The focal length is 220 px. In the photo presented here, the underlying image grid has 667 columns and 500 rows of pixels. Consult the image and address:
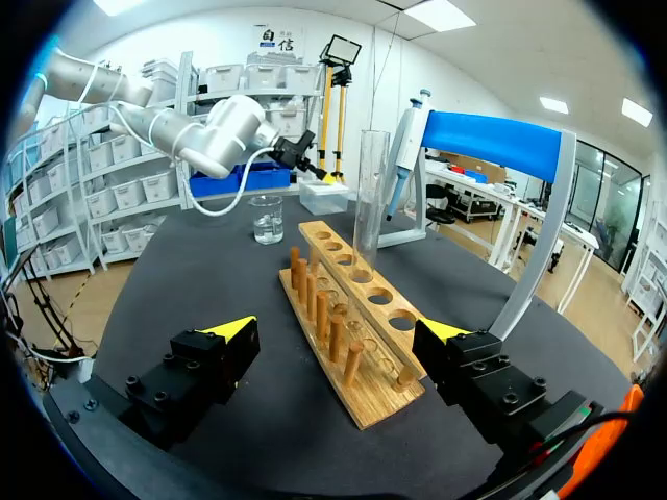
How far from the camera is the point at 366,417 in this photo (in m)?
0.14

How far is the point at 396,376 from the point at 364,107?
8.997 ft

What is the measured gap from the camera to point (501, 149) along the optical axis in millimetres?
197

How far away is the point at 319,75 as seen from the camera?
1.47m

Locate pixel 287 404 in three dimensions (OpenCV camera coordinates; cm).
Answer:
(-4.6, 14.5, 15.4)

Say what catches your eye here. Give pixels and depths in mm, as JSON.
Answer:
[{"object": "wooden test tube rack", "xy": [370, 401], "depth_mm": 151}]

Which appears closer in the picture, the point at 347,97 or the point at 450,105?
the point at 347,97

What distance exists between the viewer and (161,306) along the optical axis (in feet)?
0.76

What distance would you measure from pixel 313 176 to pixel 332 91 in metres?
1.02

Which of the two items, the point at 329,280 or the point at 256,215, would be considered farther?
the point at 256,215

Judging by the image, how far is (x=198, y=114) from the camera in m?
1.49

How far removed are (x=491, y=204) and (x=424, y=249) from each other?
3.58 metres

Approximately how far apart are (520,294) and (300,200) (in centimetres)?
58.2

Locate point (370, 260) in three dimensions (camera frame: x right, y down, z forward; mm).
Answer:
(28, 15, 190)

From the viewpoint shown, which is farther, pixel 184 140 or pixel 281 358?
pixel 184 140

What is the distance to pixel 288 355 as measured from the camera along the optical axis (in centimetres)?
20.5

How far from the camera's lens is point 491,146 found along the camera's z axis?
0.21 metres

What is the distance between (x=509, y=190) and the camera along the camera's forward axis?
1313 mm
